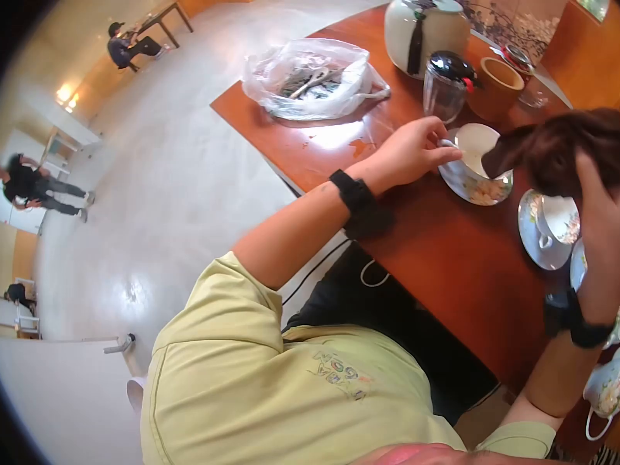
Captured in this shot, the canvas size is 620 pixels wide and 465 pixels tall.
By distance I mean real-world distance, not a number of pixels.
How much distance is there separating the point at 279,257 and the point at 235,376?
0.589ft

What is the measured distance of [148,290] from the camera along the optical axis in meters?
1.28

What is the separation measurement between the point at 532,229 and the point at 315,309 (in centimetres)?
45.5

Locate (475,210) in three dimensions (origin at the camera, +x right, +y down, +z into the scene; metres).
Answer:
(0.251, -0.035, 0.301)

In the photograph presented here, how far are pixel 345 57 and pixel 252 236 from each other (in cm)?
40.3

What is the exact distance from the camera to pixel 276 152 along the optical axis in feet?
1.39

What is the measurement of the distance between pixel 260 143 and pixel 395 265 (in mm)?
335

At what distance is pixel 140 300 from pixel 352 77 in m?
1.68

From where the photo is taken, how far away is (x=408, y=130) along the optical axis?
0.27 m

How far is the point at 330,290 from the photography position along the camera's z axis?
0.51 m

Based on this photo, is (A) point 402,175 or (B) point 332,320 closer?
(A) point 402,175

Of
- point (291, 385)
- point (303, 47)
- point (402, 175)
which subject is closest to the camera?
point (291, 385)

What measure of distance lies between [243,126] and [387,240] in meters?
0.38

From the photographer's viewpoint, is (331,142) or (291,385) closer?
(291,385)

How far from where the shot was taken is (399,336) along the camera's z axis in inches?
16.20

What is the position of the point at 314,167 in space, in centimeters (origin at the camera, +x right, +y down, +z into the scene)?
(0.6, -11.1, 39.4)

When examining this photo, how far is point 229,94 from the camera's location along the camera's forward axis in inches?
19.79

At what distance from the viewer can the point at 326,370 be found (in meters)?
0.23

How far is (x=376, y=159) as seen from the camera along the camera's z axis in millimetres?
282

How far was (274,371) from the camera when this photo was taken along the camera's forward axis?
19.1 centimetres

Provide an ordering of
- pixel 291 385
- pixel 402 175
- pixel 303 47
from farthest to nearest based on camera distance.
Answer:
pixel 303 47 > pixel 402 175 > pixel 291 385

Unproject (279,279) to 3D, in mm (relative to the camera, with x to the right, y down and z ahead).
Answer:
(-46, 69, 349)
